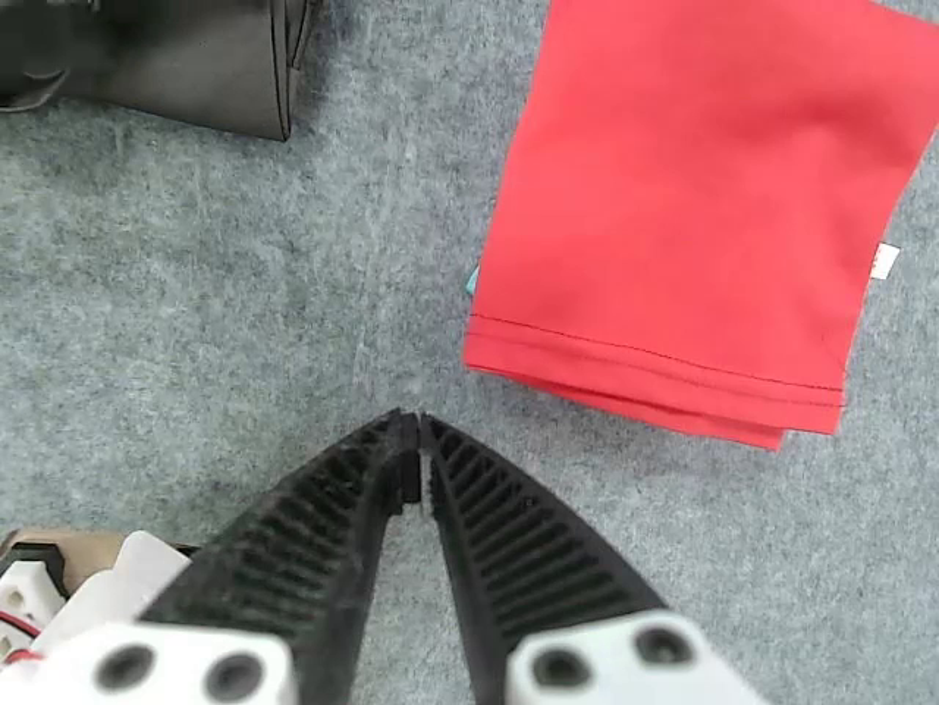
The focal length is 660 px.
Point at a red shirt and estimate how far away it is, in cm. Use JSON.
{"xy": [690, 206], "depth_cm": 24.8}
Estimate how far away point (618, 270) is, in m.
0.245
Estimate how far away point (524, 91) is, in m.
0.293
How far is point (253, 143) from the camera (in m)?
0.258
